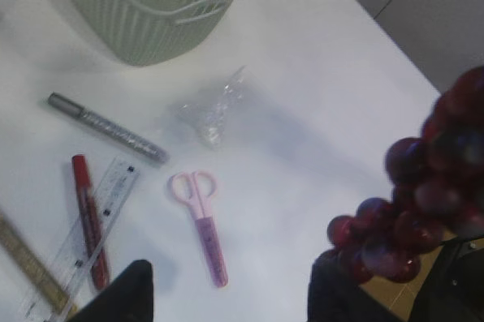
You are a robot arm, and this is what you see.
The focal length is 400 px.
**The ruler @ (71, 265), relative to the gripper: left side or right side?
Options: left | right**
left

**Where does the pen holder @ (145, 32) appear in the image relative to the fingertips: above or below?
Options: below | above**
above

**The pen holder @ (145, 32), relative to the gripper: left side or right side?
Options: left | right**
left

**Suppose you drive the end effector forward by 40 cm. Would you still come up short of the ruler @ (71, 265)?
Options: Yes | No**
No

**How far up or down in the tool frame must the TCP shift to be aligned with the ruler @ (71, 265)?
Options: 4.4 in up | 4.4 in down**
4.4 in down

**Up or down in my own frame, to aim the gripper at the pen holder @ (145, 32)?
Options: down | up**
up

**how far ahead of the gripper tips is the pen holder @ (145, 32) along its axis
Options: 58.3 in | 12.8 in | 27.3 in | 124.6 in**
12.8 in

